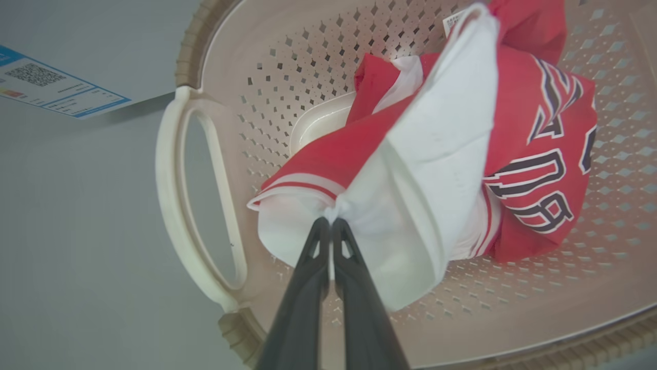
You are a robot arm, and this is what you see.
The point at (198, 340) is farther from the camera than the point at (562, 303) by 10cm.
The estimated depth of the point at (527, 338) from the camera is 11cm.
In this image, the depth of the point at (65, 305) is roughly 21cm.
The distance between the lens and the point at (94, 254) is 21cm.
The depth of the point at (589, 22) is 14cm.
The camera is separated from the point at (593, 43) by 14cm.
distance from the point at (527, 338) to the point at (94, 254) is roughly 32cm
